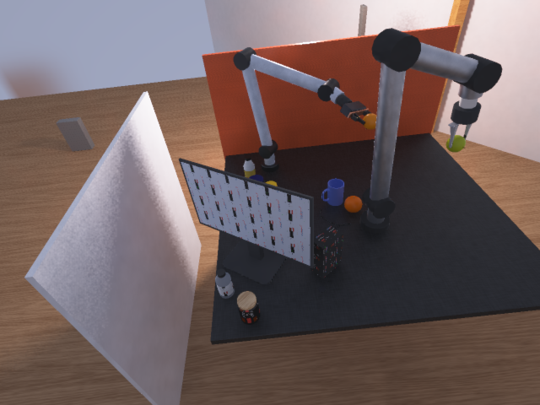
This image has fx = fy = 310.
Q: Is the spot at pixel (x=263, y=242) farther from the camera than the spot at pixel (x=389, y=338), or is it the other way around? Tell me briefly.
A: Farther: the spot at pixel (x=389, y=338)
Q: the depth at the mug at (x=334, y=193)? Answer in a sentence.
A: The mug at (x=334, y=193) sits about 55.2 inches away.
Q: How far does the camera sit from the monitor at (x=253, y=219)? Tell me briefly.
A: About 42.2 inches from the camera.
